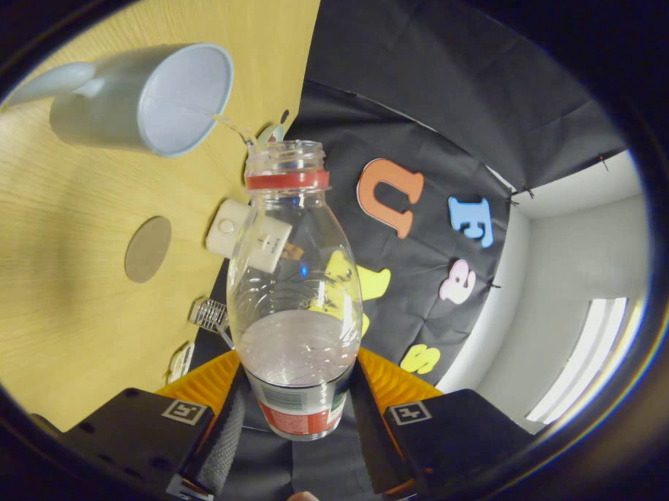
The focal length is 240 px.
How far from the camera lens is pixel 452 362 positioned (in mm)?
1193

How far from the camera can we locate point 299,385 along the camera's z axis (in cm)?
9.0

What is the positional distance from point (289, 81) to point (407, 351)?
1322 millimetres

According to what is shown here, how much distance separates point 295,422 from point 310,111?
1.080m

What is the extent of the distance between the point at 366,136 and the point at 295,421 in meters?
1.067

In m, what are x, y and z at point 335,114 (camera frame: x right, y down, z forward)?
(0.031, -0.671, 0.876)

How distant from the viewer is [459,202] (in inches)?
44.07

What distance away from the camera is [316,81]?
789mm

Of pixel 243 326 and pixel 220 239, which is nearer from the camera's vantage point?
pixel 243 326

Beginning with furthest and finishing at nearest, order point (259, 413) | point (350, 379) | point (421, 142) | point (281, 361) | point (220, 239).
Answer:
1. point (421, 142)
2. point (259, 413)
3. point (220, 239)
4. point (350, 379)
5. point (281, 361)

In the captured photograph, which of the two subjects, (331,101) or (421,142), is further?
(421,142)

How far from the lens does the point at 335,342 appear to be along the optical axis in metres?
0.093

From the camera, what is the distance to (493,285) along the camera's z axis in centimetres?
126.5

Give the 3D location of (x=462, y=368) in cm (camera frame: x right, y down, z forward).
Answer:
(92.5, 90.5, 129.0)

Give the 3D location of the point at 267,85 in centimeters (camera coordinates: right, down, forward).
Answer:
(-12.8, -42.2, 39.0)

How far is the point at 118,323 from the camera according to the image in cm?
19.8

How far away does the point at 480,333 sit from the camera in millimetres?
1307

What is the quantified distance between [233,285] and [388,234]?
916mm

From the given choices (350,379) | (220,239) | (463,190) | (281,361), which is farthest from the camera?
(463,190)

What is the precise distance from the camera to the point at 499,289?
1.334 meters

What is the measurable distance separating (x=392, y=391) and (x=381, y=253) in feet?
2.880

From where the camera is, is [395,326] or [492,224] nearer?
[395,326]

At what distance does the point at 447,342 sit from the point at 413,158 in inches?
43.24
